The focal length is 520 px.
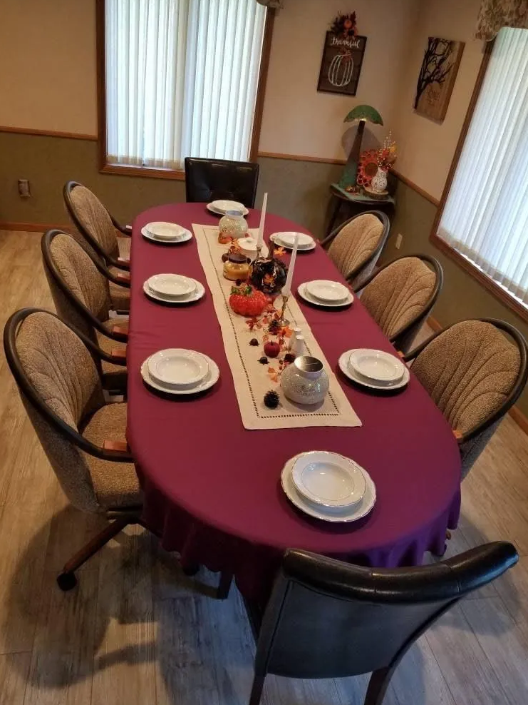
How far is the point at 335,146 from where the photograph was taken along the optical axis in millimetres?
4282

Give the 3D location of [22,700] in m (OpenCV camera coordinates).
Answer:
(-0.68, 0.97, 1.45)

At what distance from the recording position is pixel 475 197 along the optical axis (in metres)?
3.31

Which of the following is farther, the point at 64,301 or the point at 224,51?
the point at 224,51

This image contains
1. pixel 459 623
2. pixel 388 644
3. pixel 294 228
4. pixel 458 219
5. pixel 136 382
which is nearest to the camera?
pixel 388 644

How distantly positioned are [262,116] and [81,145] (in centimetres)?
141

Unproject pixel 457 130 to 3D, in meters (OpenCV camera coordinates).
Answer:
(1.29, -1.48, 3.47)

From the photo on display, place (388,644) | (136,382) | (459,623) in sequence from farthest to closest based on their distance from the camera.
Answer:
(459,623)
(136,382)
(388,644)

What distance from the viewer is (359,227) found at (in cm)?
284

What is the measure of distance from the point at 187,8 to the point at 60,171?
150 cm

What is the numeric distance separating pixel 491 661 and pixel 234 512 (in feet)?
3.87

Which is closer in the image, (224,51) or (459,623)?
(459,623)

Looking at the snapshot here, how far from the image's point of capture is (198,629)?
1677 mm

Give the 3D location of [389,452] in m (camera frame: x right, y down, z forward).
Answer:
(0.34, 0.27, 1.40)

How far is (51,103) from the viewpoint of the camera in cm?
379

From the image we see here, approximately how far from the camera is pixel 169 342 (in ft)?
5.70

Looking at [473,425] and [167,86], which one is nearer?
[473,425]

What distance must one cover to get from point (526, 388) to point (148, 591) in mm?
2173

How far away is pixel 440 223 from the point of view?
3.70 metres

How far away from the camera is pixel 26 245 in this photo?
13.0 ft

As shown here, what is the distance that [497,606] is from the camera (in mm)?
1886

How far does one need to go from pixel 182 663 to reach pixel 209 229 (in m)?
1.96

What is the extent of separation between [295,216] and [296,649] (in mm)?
3849
